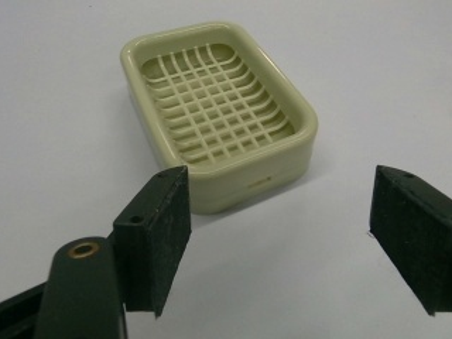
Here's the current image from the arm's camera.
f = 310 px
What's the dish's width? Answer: 85 mm
